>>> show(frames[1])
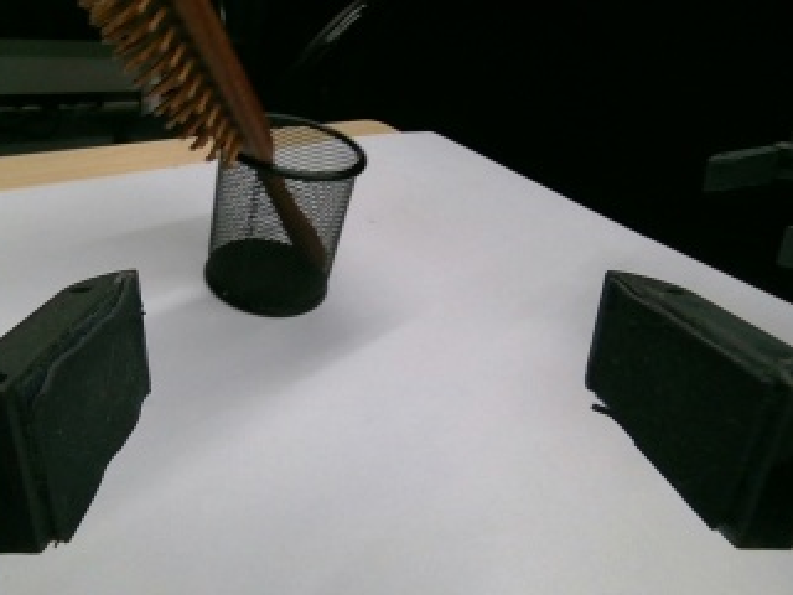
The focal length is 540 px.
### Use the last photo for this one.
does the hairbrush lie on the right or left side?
Left.

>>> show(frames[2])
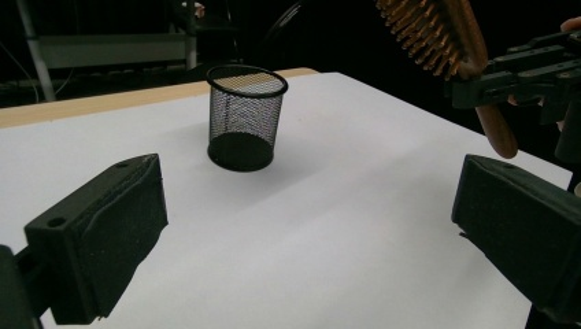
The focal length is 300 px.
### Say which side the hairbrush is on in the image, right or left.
Right.

